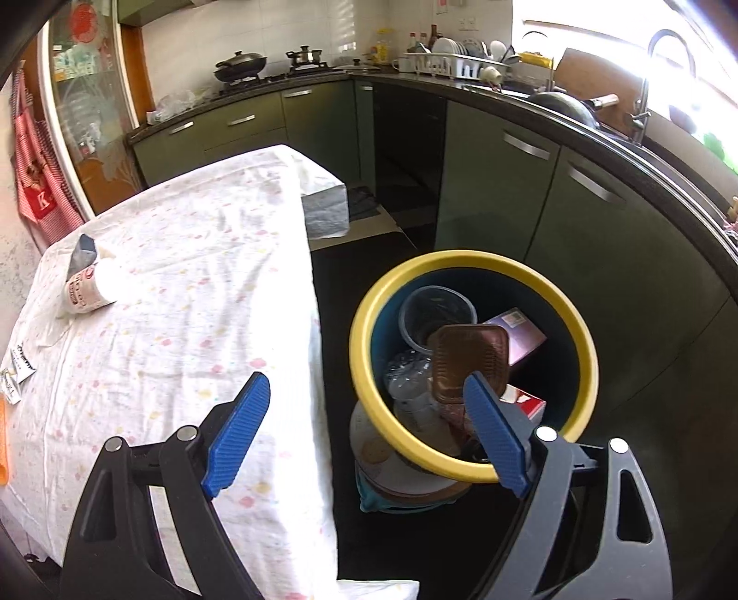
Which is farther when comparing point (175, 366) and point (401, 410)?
point (401, 410)

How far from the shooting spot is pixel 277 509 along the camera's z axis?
11.0cm

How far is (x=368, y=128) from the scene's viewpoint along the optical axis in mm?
1254

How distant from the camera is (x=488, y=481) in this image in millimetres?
150

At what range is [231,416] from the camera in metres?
0.08

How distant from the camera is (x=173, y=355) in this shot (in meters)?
0.17

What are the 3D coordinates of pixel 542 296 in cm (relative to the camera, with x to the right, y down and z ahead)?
(19.0, -0.7, 26.4)

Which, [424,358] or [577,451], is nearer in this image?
[577,451]

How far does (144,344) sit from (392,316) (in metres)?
0.23

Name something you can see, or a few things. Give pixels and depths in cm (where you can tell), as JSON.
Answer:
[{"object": "brown tray", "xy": [471, 360], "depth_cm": 22.7}, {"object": "clear cup", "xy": [434, 319]}, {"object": "plastic bottle", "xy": [411, 374], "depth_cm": 30.4}, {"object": "yellow-rimmed bin", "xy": [461, 263], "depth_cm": 29.5}]

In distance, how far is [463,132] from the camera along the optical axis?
2.077 feet

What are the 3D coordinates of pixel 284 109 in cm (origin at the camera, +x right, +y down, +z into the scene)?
(-43.0, -100.8, 118.9)

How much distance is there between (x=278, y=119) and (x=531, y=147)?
129.0cm

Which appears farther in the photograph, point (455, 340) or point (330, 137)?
point (330, 137)

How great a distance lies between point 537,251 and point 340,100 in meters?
1.30

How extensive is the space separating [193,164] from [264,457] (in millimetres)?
1631

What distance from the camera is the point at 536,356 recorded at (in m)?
0.27

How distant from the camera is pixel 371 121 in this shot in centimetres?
118.4
